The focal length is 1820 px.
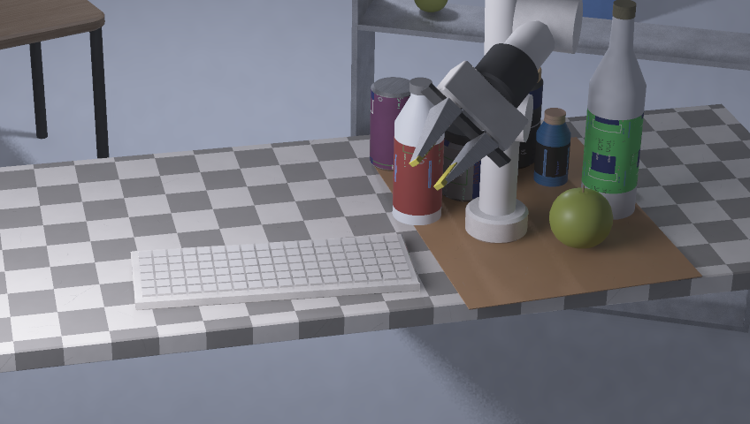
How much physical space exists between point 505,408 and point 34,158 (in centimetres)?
152.4

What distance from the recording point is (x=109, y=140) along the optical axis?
15.004ft

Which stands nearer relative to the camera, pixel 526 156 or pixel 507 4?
pixel 507 4

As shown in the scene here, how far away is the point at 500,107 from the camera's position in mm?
2002

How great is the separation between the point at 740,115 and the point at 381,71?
0.972 metres

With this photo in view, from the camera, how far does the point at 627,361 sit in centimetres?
370.6

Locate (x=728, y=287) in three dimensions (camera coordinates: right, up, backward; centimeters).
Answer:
(46.1, -9.9, -237.5)

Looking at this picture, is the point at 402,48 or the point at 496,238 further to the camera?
the point at 402,48

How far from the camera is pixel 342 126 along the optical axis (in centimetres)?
467.0

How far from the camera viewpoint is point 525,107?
233.8 cm

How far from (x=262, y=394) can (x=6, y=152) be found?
126.2cm

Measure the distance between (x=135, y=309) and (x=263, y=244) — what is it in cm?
20.9

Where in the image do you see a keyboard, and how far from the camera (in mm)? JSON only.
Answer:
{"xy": [271, 271], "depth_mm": 2316}

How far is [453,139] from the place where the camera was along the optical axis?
248.7 centimetres

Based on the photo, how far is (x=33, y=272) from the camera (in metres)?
2.336

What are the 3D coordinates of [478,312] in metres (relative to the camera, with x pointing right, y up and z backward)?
(0.130, -0.127, -2.300)

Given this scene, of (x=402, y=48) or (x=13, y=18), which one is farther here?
(x=402, y=48)

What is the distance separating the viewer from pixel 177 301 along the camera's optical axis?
226.0 cm
